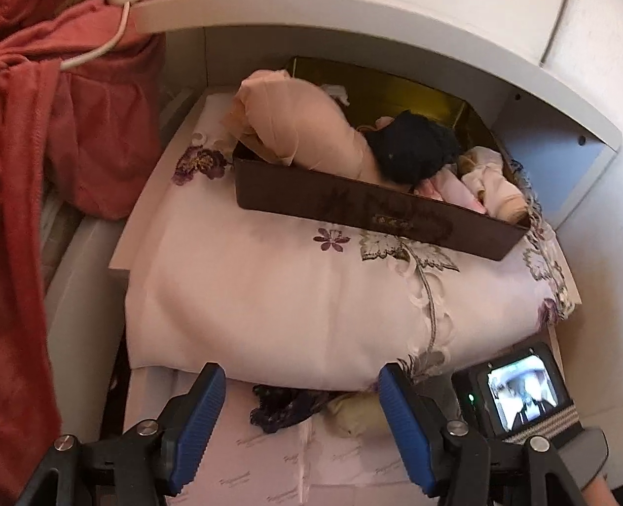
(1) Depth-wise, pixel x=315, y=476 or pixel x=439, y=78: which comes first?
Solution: pixel x=315, y=476
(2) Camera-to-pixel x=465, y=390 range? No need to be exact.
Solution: about 18 centimeters
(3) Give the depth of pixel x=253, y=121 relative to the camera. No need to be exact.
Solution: about 19 centimeters
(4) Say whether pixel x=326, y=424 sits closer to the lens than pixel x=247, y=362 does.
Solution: no
